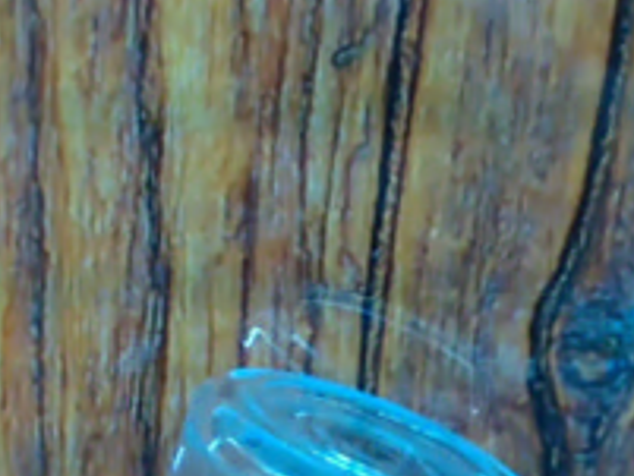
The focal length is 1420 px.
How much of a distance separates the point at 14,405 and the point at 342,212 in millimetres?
88

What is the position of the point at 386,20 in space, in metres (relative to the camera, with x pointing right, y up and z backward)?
(0.015, 0.046, -0.302)

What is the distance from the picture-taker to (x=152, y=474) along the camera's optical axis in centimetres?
32.6

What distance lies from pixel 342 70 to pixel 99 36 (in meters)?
0.053

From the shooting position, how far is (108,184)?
313 millimetres

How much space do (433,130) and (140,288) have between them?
0.074 m

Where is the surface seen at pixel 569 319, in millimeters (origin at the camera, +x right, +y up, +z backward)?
(55, -18, -313)

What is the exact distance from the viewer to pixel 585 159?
30.5cm

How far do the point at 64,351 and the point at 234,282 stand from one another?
4.3 cm

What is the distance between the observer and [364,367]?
31.8cm

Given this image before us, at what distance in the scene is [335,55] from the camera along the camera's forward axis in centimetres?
30.4

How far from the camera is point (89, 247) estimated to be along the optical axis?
316 mm

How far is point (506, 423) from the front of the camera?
0.318 meters

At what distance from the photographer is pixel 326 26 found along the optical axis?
30.3 centimetres

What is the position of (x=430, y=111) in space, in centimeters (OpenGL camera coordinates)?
(2.4, 2.7, -30.5)

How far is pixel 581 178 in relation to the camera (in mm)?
306
